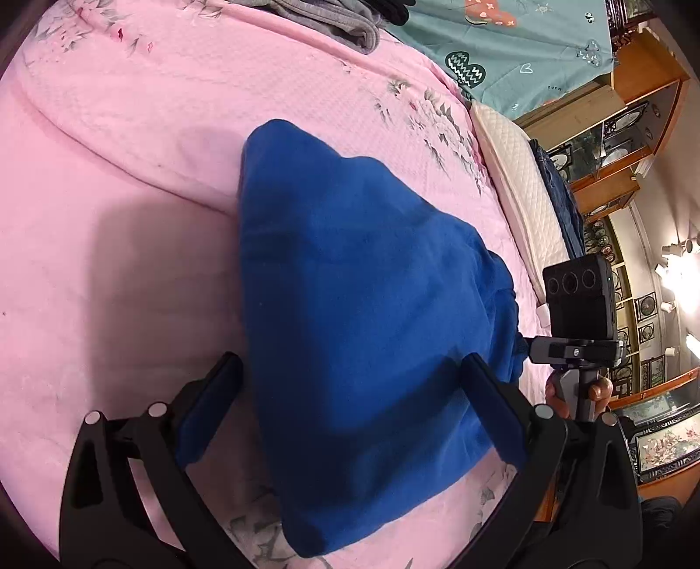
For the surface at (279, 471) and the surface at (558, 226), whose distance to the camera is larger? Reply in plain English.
The surface at (558, 226), I'd say.
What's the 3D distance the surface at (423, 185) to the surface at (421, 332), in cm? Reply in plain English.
My estimate is 22.3 centimeters.
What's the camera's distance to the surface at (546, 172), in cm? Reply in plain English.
The depth is 55.5 centimeters.
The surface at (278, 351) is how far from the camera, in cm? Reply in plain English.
Around 9.0 centimeters.
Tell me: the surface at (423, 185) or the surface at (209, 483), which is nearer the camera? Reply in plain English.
It's the surface at (209, 483).
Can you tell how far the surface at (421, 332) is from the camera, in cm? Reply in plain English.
10.5 centimeters from the camera.
